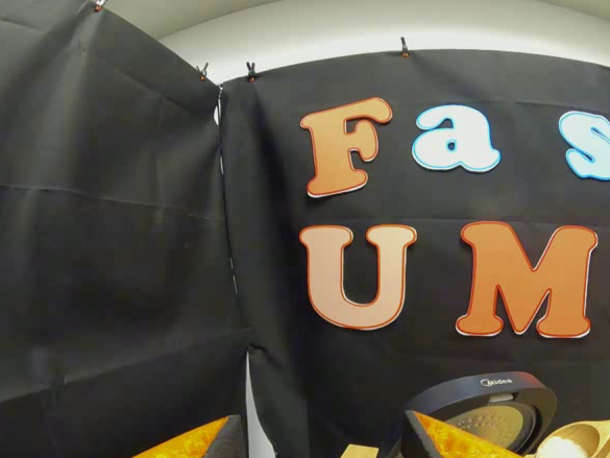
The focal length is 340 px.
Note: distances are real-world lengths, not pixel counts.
- distance the point at (247,377) to the point at (142,314): 50.8 centimetres.
- foreground pick, the point at (142,314) vs the point at (235,406): The point at (142,314).
- the point at (259,319) z distance from camera: 98.3 centimetres.
- the point at (516,419) z-depth: 27.5 centimetres.
- depth offset the point at (247,377) relative to the point at (114,324): 41.5 centimetres.
- the point at (35,324) distance from viewpoint: 39.9 centimetres.
- est. distance the point at (259,319) to the point at (516,419): 81.5 centimetres.
